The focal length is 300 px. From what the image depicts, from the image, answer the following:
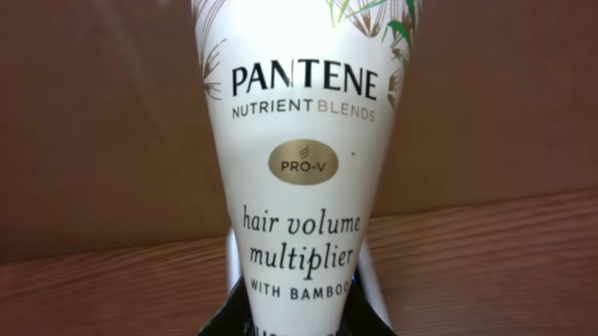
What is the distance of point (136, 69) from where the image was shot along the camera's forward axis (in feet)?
0.68

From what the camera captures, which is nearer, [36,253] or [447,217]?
[447,217]

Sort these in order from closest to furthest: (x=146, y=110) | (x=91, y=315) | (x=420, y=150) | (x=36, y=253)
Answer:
(x=146, y=110)
(x=420, y=150)
(x=91, y=315)
(x=36, y=253)

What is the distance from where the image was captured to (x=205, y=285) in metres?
0.28

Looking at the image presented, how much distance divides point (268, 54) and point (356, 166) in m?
0.03

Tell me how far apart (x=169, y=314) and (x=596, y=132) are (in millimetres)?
379

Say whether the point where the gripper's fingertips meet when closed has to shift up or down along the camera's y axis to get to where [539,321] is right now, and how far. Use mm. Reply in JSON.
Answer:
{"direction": "down", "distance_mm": 70}

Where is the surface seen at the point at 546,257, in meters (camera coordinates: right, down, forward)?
(0.195, 0.071, 0.234)

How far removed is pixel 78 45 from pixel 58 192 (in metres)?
0.15

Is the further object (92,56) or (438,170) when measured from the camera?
(438,170)

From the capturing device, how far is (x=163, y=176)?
268 millimetres

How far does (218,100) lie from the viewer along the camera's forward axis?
62 mm

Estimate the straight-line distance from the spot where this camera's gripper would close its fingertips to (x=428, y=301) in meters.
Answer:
0.18

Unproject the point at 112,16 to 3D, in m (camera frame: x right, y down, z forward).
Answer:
(-0.114, -0.093, 0.185)

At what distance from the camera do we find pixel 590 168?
0.26 meters

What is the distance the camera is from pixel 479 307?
21.6 cm

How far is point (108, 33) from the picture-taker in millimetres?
192

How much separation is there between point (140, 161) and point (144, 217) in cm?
7.3

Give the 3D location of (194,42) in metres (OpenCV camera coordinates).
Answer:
(-0.066, -0.081, 0.197)

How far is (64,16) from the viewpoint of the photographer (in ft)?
0.61

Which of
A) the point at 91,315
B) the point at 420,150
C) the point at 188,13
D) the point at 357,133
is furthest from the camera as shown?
the point at 91,315

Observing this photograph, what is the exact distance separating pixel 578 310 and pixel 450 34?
0.20 m

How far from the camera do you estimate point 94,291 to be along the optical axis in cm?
29.5

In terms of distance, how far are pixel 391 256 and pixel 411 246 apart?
0.064 feet

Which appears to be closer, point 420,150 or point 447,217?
point 420,150

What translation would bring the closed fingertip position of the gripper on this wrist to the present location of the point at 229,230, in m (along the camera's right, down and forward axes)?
(-0.069, 0.030, 0.217)

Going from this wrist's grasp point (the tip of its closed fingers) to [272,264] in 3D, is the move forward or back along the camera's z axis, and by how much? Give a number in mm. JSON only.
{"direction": "back", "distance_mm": 36}
